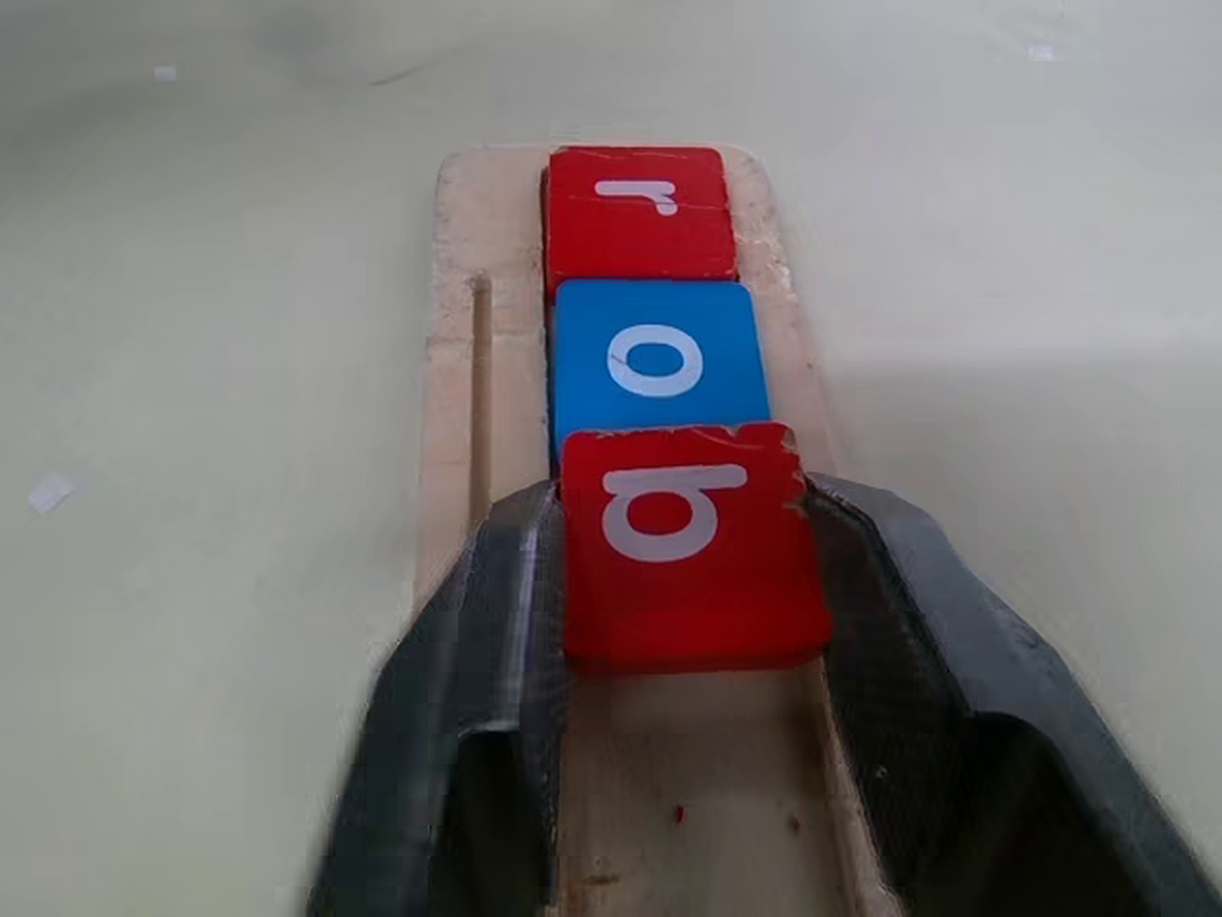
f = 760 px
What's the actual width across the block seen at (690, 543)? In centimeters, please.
2.9 cm
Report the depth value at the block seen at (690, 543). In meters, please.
0.088 m
